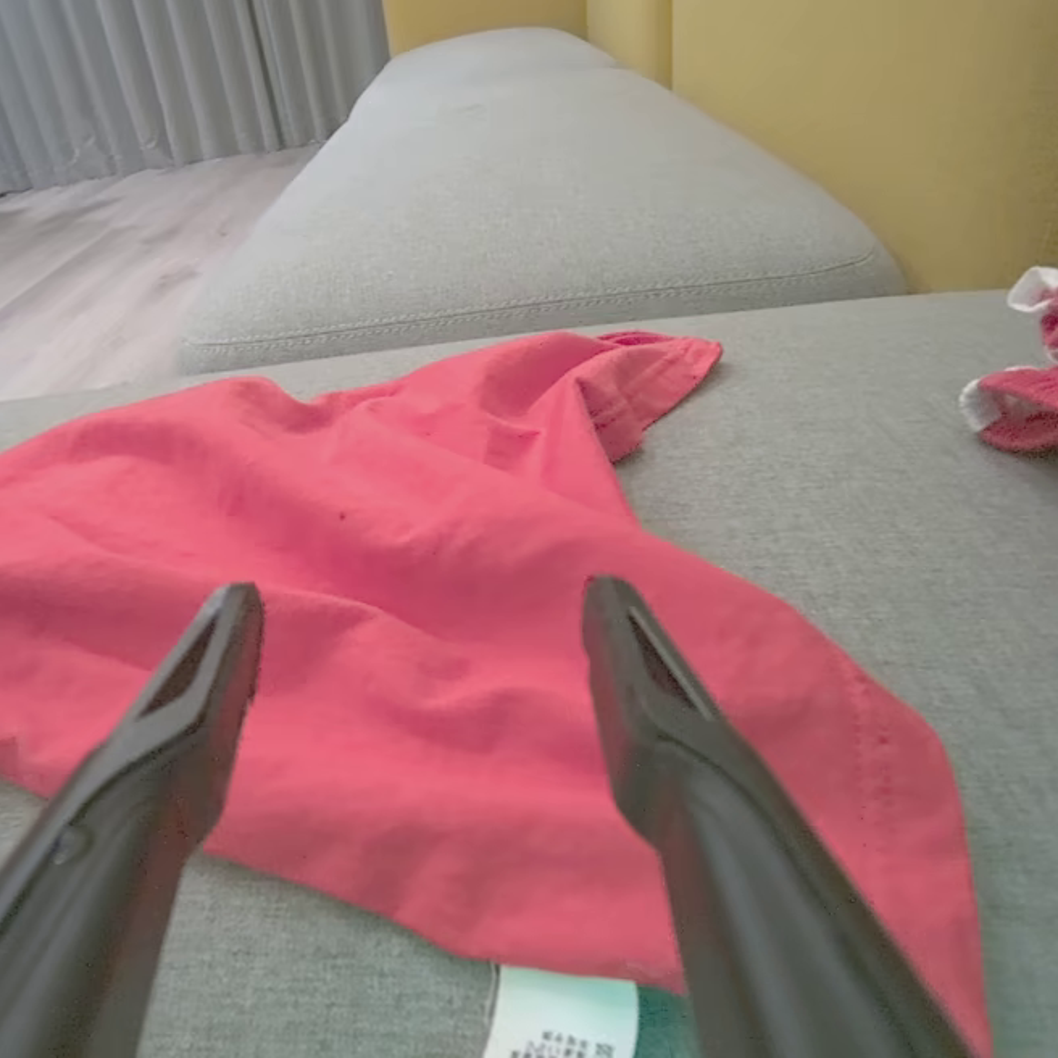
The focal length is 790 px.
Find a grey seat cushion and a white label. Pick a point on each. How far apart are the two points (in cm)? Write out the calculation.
Grey seat cushion: pixel (528, 197), depth: about 66.2 cm
White label: pixel (563, 1015), depth: about 14.3 cm
Offset across the image: about 38.2 cm
Depth offset = 66.2 - 14.3 = 51.9 cm
Distance = sqrt(offset across the image^2 + depth offset^2) = sqrt(38.2^2 + 51.9^2) = 64.4 cm
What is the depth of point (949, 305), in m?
0.376
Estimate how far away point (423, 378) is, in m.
0.308
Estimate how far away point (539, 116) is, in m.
0.948
